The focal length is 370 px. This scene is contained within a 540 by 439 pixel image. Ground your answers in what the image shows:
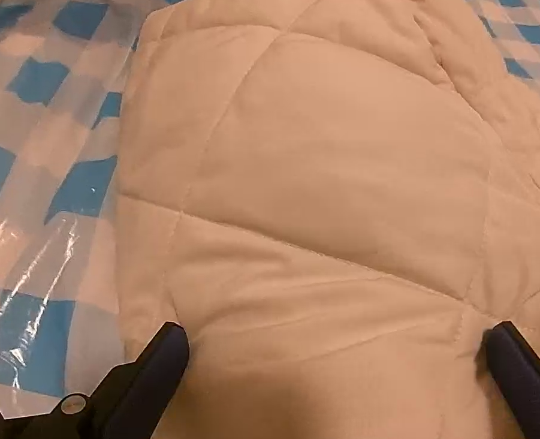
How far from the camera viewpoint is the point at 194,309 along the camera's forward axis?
10.9 centimetres

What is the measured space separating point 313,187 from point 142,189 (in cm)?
6.8

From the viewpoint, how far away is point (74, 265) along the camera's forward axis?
215mm

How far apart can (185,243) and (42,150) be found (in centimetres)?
23.0

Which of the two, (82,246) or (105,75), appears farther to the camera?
(105,75)

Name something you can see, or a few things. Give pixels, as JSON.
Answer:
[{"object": "blue-and-white checked sheet", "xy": [9, 85]}]

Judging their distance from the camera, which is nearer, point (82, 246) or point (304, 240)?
point (304, 240)

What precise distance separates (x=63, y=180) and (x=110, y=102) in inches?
4.07

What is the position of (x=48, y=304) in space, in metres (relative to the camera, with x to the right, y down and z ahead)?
(-0.139, 0.050, 0.195)

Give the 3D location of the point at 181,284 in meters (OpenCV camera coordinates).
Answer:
(-0.029, 0.020, 0.115)

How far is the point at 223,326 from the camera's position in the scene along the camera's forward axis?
103 millimetres

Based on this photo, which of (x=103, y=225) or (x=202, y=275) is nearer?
(x=202, y=275)

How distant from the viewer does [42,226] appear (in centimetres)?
23.4

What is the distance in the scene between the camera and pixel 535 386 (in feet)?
0.212

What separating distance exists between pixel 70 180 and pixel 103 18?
0.707 ft

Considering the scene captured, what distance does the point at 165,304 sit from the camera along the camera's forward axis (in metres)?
0.116

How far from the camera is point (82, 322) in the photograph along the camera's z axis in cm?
19.6

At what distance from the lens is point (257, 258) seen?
108mm
